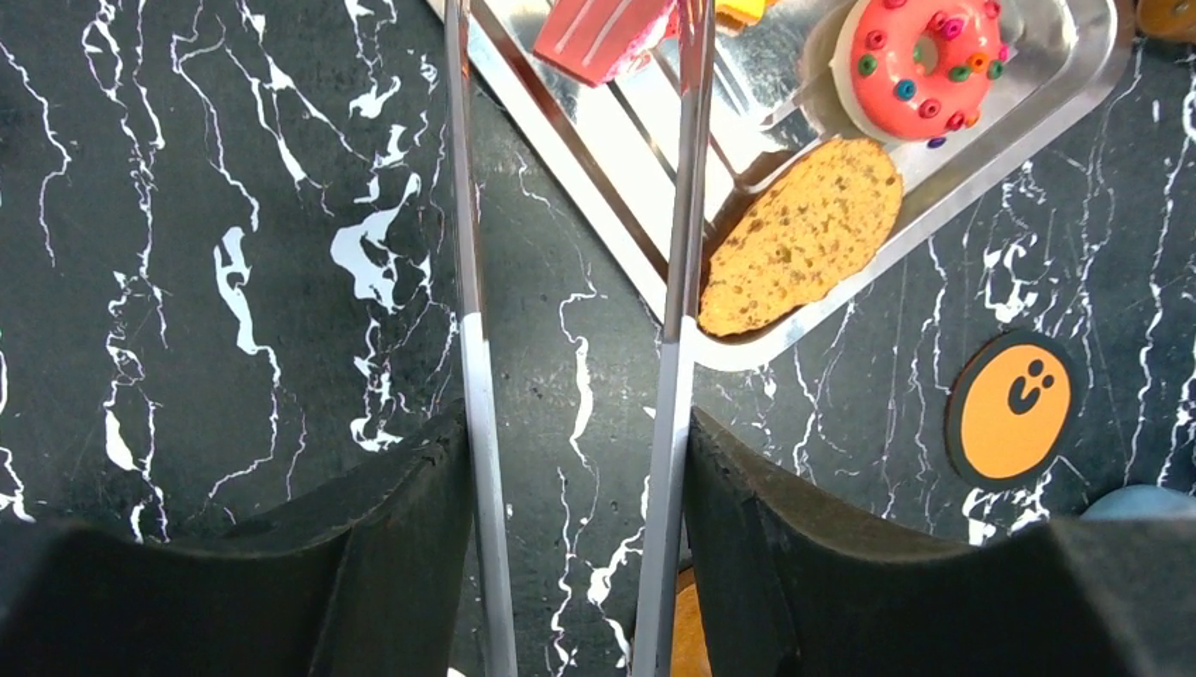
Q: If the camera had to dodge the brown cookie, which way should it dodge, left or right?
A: left
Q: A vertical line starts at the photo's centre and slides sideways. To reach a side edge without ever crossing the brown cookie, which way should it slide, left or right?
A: left
